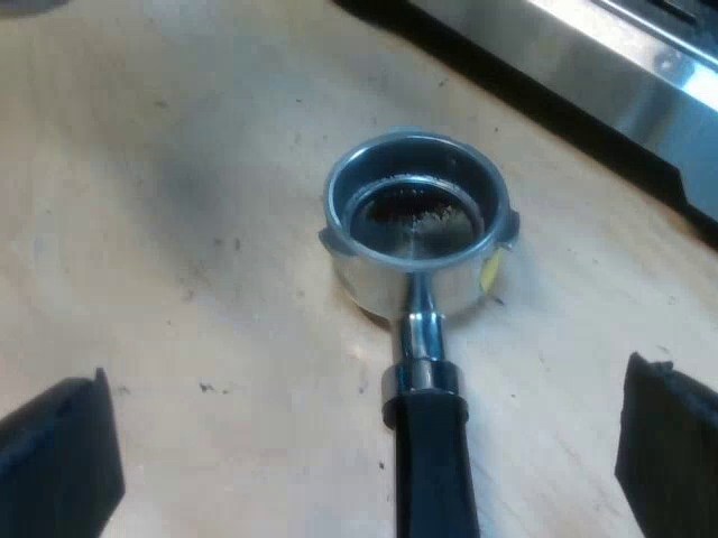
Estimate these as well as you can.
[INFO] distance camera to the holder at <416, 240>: 0.238 m
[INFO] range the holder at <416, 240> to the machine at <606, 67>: 0.094 m
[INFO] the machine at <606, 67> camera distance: 0.249 m
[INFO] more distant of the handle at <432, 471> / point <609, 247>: Point <609, 247>
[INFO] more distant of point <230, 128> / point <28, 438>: Point <230, 128>
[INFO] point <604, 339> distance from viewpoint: 0.239 m
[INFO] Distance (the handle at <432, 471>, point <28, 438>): 0.124 m
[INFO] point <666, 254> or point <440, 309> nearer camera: Point <440, 309>
